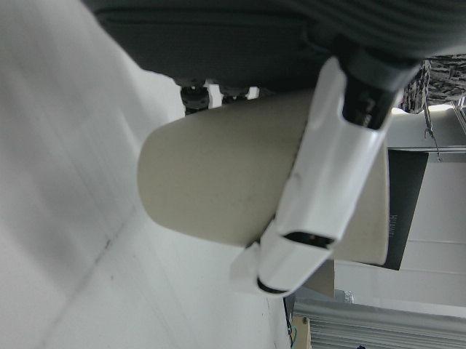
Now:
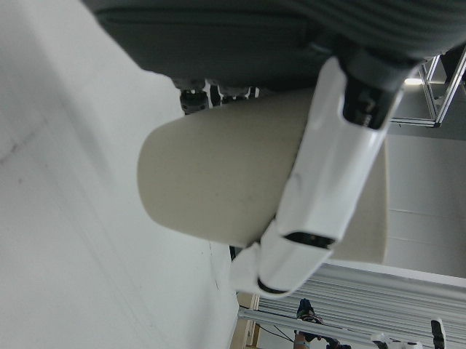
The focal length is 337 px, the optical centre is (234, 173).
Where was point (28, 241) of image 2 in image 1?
[90, 313]
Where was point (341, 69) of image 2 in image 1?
on the gripper
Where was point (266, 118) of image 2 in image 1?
moved
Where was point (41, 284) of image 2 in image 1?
out of view
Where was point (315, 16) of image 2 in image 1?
on the gripper
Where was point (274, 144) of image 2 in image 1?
moved
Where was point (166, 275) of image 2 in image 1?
[228, 331]
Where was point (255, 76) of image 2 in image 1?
on the gripper
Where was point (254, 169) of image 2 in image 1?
moved
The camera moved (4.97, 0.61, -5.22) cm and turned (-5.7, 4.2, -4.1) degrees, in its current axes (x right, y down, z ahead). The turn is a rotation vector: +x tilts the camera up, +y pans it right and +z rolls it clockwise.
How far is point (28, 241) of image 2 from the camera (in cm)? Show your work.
Match in image 1: (90, 313)
Lens distortion: small
With the camera's turn undone = (90, 313) rotated by (5.7, -4.2, 4.1) degrees = (57, 268)
Disparity in x = 57 − 28 = 29 px
Pixels from centre = 57 − 234 = -177 px
Depth = (focal length × move right − pixels from centre × move ahead) / disparity = (337 × 4.97 − (-177) × (-5.22)) / 29 = (1674.89 − 923.94) / 29 = 750.95 / 29 = 25.9 cm
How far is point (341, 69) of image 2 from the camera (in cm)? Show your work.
Match in image 1: it moves with the camera, so can't triangulate
Estimated depth ≈ 7.2 cm
